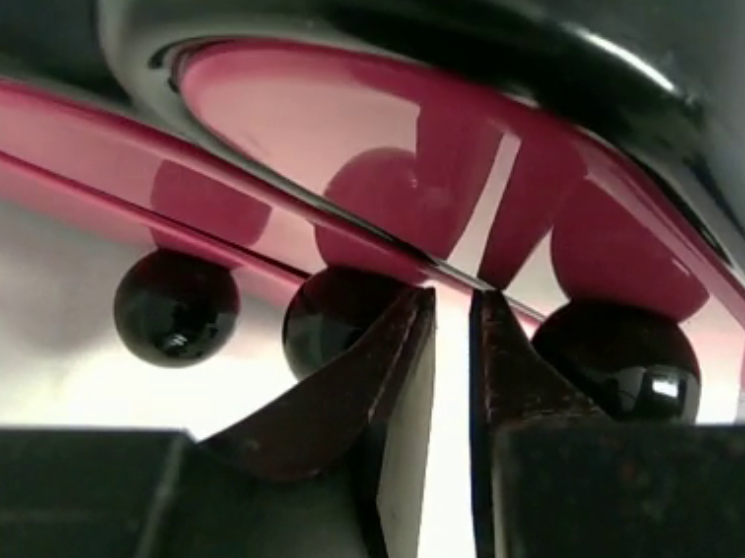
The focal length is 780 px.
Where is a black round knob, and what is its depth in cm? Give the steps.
Location: (176, 300)
Edge pixels: (116, 292), (232, 330)
Apparent size = √((232 - 116)² + (330 - 292)²) = 122 px
Actual size ≈ 3.0 cm
Depth = focal length · actual size / apparent size = 780 · 3.0 / 122 = 19.2 cm
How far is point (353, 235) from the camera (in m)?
0.140
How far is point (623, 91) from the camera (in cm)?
6.7
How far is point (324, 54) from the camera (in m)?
0.071
